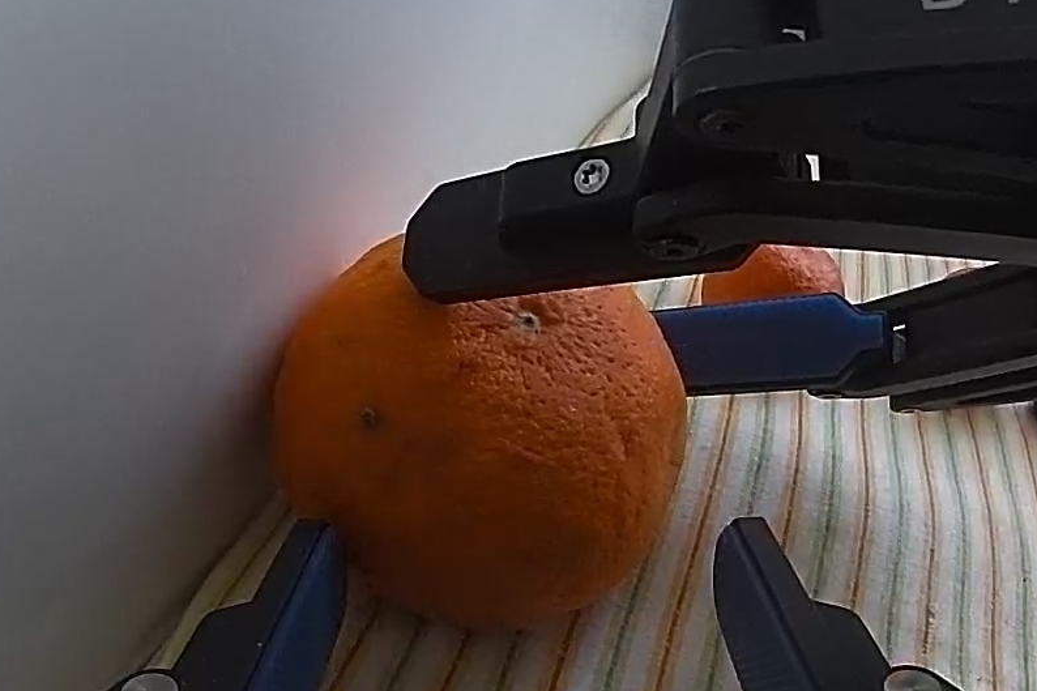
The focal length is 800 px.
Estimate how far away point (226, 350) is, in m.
0.12
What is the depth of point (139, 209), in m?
0.09
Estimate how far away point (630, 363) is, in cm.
13.8
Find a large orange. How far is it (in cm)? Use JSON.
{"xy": [493, 459], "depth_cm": 12.4}
